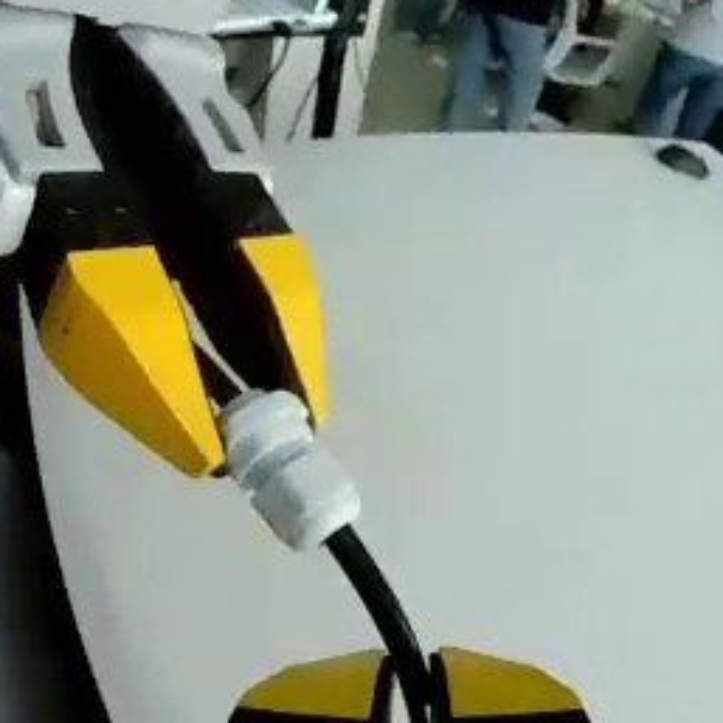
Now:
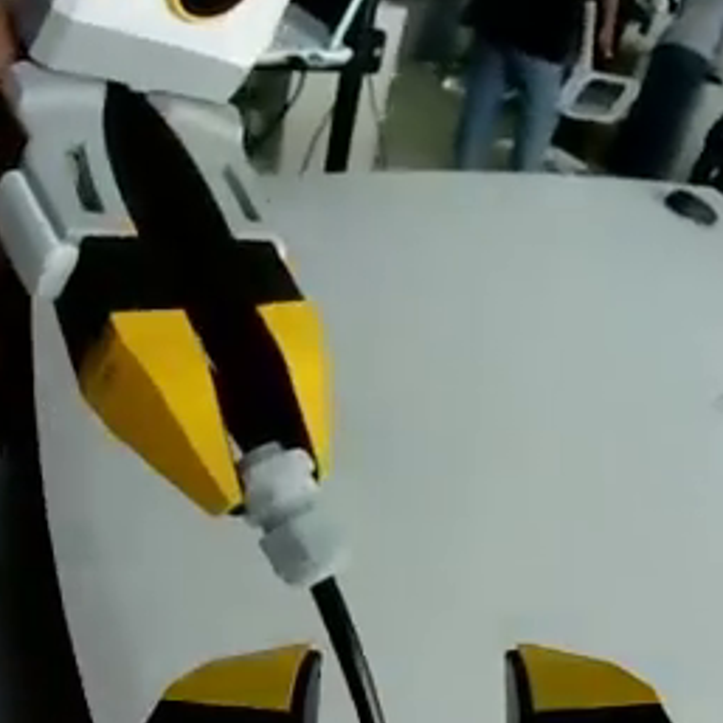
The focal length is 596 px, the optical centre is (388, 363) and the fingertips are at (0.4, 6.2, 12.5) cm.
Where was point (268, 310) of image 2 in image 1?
[251, 245]
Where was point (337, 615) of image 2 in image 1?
[362, 568]
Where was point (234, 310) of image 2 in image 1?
[213, 248]
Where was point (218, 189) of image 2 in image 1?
[196, 122]
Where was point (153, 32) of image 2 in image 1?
out of view
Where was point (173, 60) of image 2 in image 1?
out of view
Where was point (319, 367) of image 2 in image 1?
[311, 304]
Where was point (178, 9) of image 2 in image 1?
out of view
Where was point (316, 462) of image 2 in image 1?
[310, 408]
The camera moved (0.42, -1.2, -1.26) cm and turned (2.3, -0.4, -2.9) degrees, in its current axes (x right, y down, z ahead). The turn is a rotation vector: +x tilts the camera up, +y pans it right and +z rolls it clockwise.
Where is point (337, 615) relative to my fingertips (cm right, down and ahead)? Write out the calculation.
In image 1: (362, 568)
Lens distortion: too large to triangulate
Depth by eye ≈ 13.4 cm
Right of the camera ≈ -1.2 cm
Down from the camera ≈ 6.1 cm
From the fingertips = (right, down, depth) − fingertips = (-1.2, 6.1, 13.4) − (0.4, 6.2, 12.5) = (-1.6, -0.1, 0.9) cm
Between the fingers? maybe
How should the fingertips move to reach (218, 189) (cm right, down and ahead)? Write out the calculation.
In image 1: (196, 122)
Lens distortion: too large to triangulate
Depth by eye ≈ 16.3 cm
Right of the camera ≈ -4.9 cm
Down from the camera ≈ -5.0 cm
From the fingertips = (right, down, depth) − fingertips = (-4.9, -5.0, 16.3) − (0.4, 6.2, 12.5) = (-5.3, -11.2, 3.8) cm
Between the fingers? no
